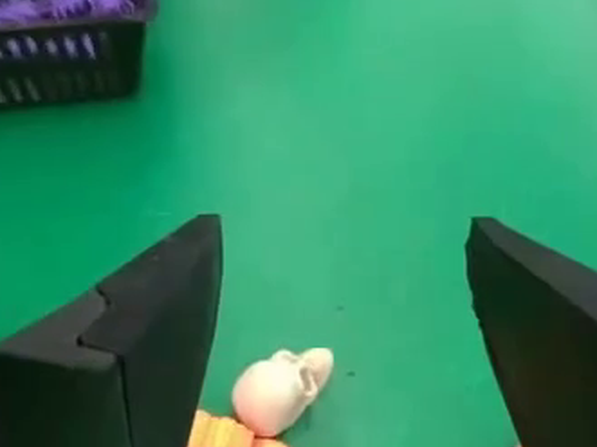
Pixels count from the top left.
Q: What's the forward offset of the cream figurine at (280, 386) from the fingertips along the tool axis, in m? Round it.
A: 0.04
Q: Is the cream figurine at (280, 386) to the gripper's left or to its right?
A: left
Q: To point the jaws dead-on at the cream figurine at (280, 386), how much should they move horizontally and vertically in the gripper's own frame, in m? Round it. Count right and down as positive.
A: -0.02, 0.07
